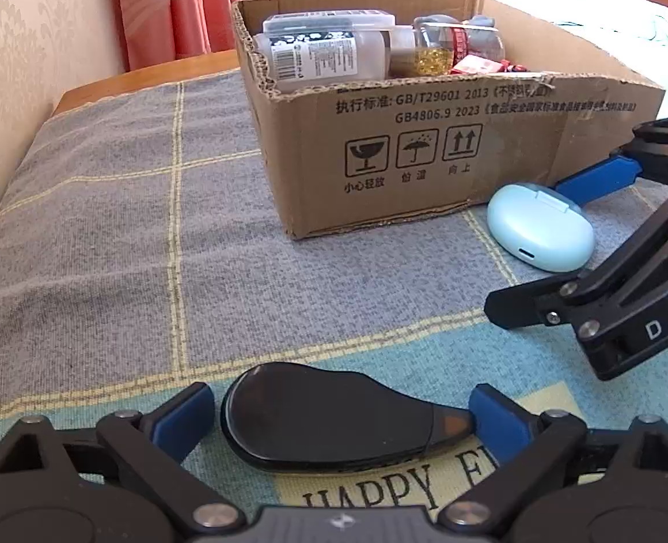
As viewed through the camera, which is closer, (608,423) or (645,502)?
(645,502)

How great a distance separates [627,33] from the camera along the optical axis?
1.100 m

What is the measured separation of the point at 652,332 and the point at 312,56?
24.3cm

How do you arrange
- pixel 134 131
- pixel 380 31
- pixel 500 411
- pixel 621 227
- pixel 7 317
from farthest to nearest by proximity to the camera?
pixel 134 131 → pixel 380 31 → pixel 621 227 → pixel 7 317 → pixel 500 411

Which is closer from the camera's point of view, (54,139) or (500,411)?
(500,411)

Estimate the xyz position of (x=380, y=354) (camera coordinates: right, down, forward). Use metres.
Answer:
(0.019, 0.033, 0.169)

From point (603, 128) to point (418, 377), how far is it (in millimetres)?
186

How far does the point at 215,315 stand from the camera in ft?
0.598

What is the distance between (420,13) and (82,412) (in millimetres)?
428

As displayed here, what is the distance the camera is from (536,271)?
19.6 centimetres

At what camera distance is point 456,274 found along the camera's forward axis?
0.645 feet

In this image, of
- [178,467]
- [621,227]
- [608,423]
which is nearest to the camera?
[178,467]

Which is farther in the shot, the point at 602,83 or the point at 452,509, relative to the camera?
the point at 602,83

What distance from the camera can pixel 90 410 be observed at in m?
0.148

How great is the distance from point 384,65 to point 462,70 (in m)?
0.053

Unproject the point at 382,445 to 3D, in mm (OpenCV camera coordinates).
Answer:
(15, 55, 128)

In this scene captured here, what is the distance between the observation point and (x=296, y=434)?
130 mm

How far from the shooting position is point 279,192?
0.622 feet

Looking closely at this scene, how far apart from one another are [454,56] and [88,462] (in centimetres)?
33.1

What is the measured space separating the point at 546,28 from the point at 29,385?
431 millimetres

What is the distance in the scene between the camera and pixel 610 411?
14.5cm

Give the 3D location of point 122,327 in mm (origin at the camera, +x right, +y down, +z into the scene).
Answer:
(-95, 24, 176)

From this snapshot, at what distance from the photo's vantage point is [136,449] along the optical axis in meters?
0.076
